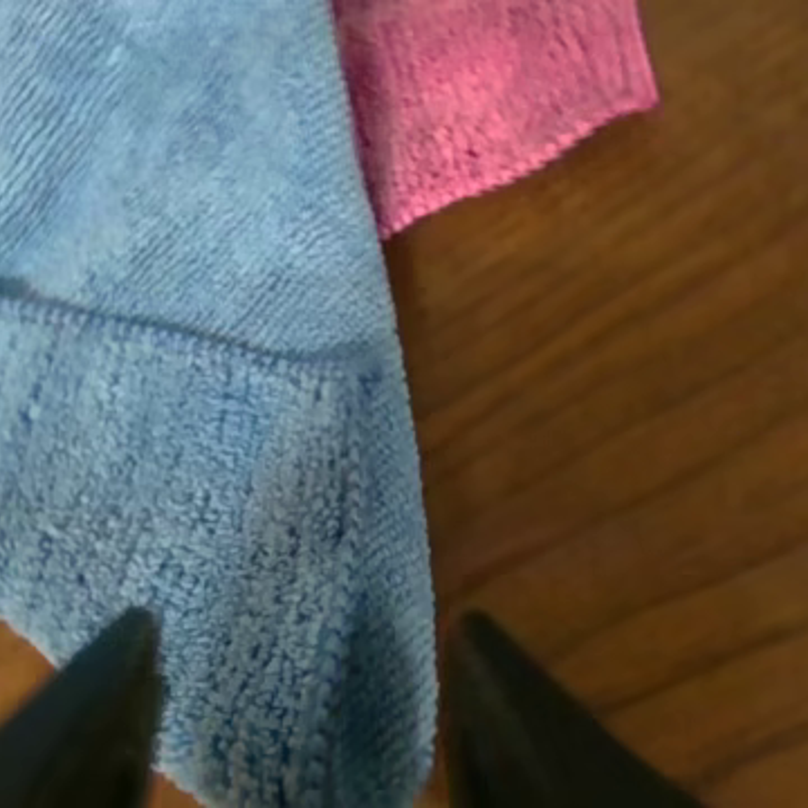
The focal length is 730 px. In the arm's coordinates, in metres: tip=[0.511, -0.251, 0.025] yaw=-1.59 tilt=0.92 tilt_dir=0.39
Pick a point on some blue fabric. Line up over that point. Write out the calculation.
Blue fabric: pixel (104, 315)
Where the gripper would land: (331, 671)
Error right in the picture ~ -0.044 m
Error up in the picture ~ 0.066 m
Picture right, in the arm's axes = (cos(yaw), sin(yaw)) = (cos(-1.59), sin(-1.59)) = (-0.019, -1.000)
Picture up, in the arm's axes = (-sin(yaw), cos(yaw)) = (1.000, -0.019)
Move = error right * picture right + error up * picture up = -0.044 * (-0.019, -1.000) + 0.066 * (1.000, -0.019) = (0.067, 0.043) m
Goal = tip + move = (0.511, -0.251) + (0.067, 0.043) = (0.578, -0.208) m
Distance to move = sqrt(0.067**2 + 0.043**2) = 0.080 m
Already lined up (within 0.02 m)? 0.080 >= 0.02, so no
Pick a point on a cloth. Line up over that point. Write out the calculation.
Cloth: pixel (488, 79)
Where the gripper would land: (331, 671)
Error right in the picture ~ 0.029 m
Error up in the picture ~ 0.112 m
Picture right, in the arm's axes = (cos(yaw), sin(yaw)) = (cos(-1.59), sin(-1.59)) = (-0.019, -1.000)
Picture up, in the arm's axes = (-sin(yaw), cos(yaw)) = (1.000, -0.019)
Move = error right * picture right + error up * picture up = 0.029 * (-0.019, -1.000) + 0.112 * (1.000, -0.019) = (0.111, -0.031) m
Goal = tip + move = (0.511, -0.251) + (0.111, -0.031) = (0.622, -0.282) m
Distance to move = sqrt(0.111**2 + (-0.031)**2) = 0.115 m
Already lined up (within 0.02 m)? 0.115 >= 0.02, so no
